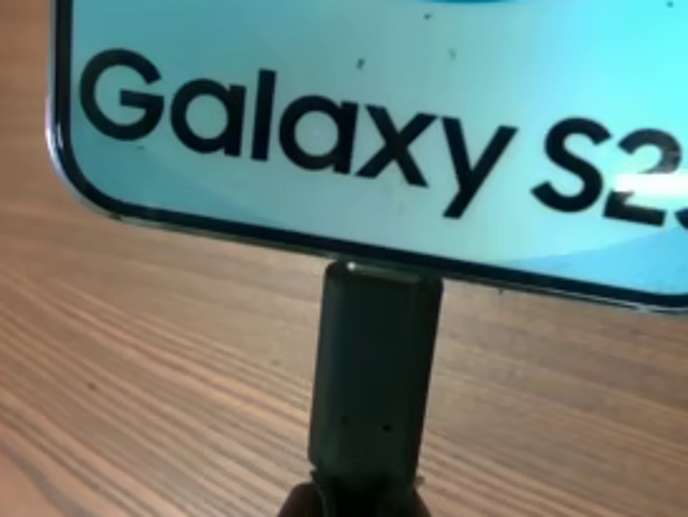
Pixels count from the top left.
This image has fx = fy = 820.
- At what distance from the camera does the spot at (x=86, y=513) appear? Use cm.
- 47.1 centimetres
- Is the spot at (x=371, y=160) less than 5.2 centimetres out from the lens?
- No
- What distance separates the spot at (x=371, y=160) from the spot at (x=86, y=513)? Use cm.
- 45.3 centimetres
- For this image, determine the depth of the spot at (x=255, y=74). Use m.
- 0.073 metres
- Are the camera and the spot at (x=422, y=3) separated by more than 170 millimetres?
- No
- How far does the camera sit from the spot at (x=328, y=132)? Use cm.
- 7.2 centimetres
